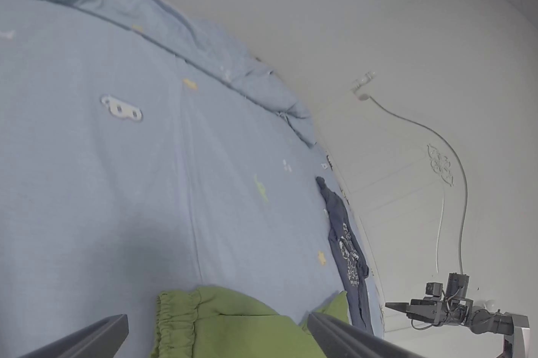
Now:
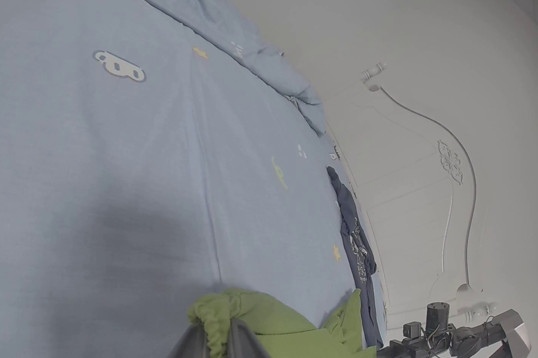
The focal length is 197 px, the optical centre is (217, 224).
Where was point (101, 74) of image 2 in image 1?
[107, 117]
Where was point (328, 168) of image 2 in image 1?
[318, 178]
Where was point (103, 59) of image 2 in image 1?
[108, 103]
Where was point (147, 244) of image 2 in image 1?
[146, 249]
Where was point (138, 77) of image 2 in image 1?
[137, 117]
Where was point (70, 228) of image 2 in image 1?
[93, 238]
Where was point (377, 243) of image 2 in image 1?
[371, 247]
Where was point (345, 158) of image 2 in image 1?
[337, 167]
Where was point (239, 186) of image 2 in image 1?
[221, 203]
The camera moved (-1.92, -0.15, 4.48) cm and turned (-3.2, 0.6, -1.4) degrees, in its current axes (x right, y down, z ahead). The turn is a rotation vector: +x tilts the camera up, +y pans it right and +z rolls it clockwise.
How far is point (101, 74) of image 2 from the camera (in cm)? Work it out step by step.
Same point in image 1: (107, 117)
Lens distortion: too large to triangulate
Depth ≈ 12.2 cm
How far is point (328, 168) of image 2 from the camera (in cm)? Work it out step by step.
Same point in image 1: (318, 178)
Lens distortion: too large to triangulate
Depth ≈ 59.7 cm
